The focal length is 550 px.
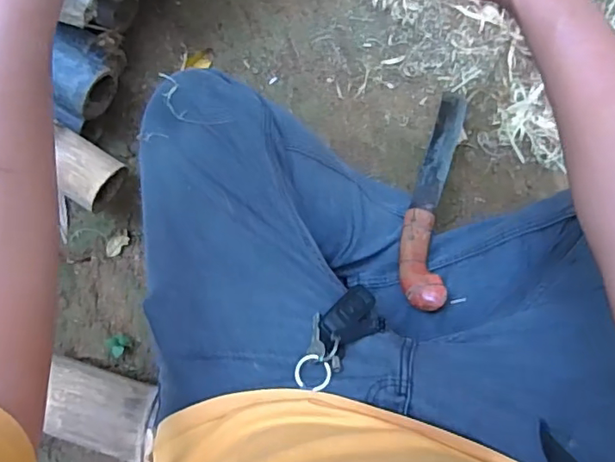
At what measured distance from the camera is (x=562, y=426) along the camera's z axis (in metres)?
0.483

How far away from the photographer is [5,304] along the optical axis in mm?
337

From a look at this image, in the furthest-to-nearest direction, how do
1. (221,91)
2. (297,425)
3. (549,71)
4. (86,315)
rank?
(86,315) → (221,91) → (297,425) → (549,71)

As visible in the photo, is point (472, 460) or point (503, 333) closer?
point (472, 460)

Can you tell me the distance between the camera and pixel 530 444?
1.538 feet

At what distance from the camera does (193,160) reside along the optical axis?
0.548 metres

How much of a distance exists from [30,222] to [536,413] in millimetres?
437

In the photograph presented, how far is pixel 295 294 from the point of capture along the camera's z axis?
1.767 feet

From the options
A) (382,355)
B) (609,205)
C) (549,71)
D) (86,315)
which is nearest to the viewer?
(609,205)

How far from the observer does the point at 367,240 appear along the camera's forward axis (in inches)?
25.59

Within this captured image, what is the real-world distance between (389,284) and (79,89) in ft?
1.523

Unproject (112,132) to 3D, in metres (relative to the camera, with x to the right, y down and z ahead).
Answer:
(-0.291, -0.147, 0.819)

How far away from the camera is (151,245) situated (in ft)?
1.893

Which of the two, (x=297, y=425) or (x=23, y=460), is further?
(x=297, y=425)

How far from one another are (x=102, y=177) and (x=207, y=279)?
0.265 meters

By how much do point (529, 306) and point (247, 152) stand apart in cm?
31.7

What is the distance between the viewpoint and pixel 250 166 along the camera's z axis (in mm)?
554

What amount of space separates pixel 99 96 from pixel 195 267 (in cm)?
35.2

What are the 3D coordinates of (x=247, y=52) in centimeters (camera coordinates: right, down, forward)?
(-8.9, -26.6, 81.6)

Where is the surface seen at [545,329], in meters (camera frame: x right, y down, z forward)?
(0.224, 0.093, 0.515)

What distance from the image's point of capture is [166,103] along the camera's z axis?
56.8 centimetres

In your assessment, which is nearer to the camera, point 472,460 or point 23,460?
point 23,460

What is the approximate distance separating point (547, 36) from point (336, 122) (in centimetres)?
43.0
